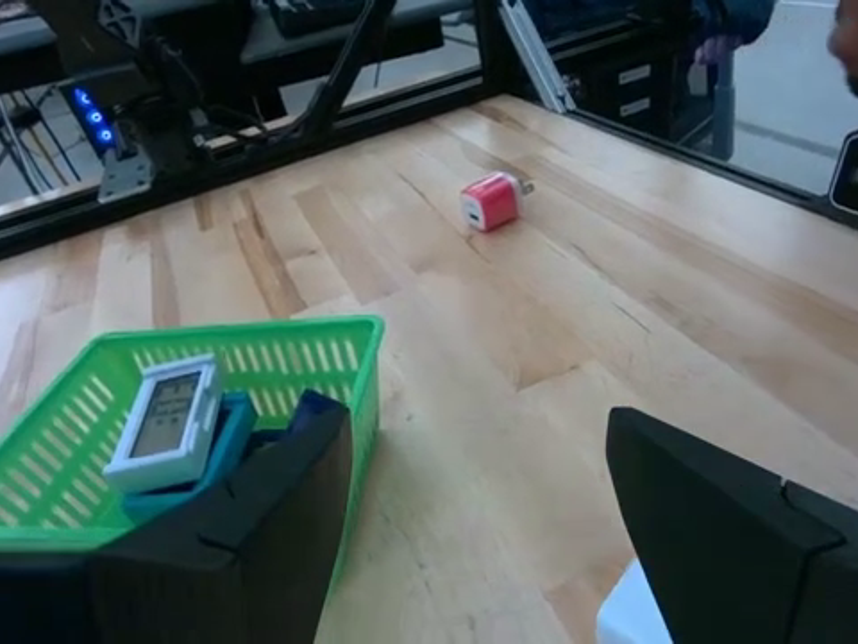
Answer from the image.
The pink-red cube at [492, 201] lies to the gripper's right.
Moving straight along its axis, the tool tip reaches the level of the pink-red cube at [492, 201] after 12.0 inches.
